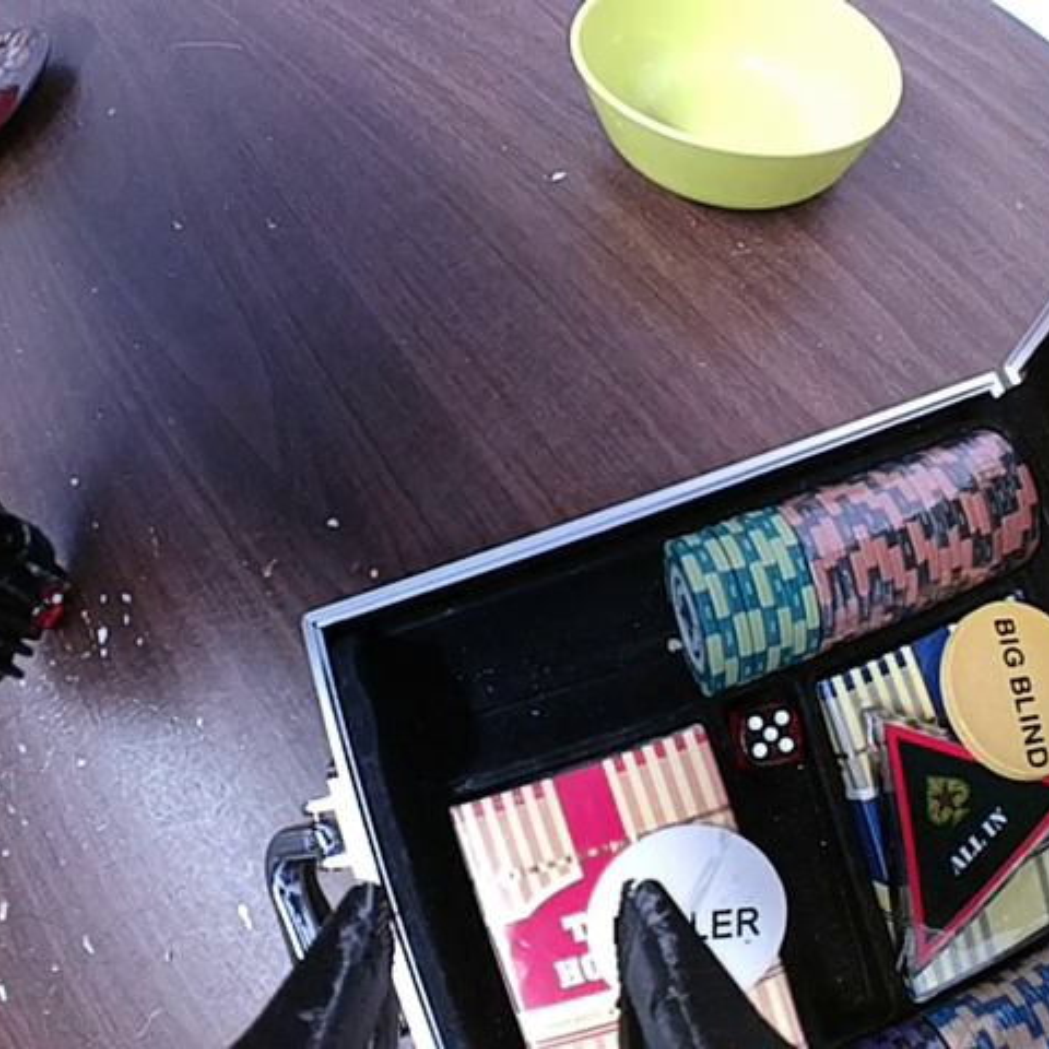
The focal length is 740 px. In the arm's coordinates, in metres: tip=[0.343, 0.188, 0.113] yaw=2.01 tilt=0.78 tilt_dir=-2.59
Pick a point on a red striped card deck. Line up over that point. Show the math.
Red striped card deck: at (538, 842)
Spot straight below the gripper: (542, 860)
Gap right in the picture ≈ -0.001 m
Gap up in the picture ≈ 0.005 m
Picture right, in the arm's axes = (cos(yaw), sin(yaw)) = (cos(2.01), sin(2.01)) = (-0.425, 0.905)
Picture up, in the arm's axes = (-sin(yaw), cos(yaw)) = (-0.905, -0.425)
Move = gap right × picture right + gap up × picture up = -0.001 × (-0.425, 0.905) + 0.005 × (-0.905, -0.425) = (-0.004, -0.003) m
Goal = tip + move = (0.343, 0.188) + (-0.004, -0.003) = (0.339, 0.185) m
Length of the move = √((-0.004)² + (-0.003)²) = 0.005 m
Already lined up (within 0.02 m)? 0.005 < 0.02, so yes
